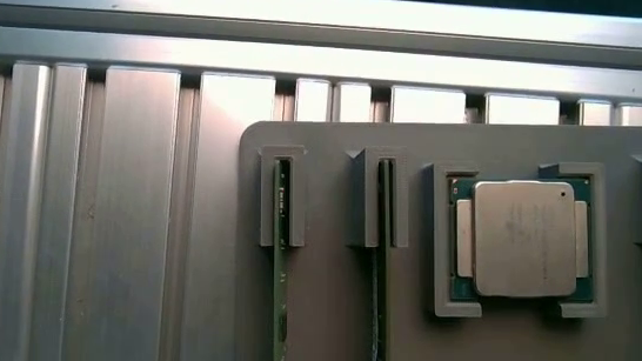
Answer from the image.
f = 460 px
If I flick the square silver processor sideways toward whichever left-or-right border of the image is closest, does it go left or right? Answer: Right
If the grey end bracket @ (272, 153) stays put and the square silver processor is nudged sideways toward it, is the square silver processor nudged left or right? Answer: Left
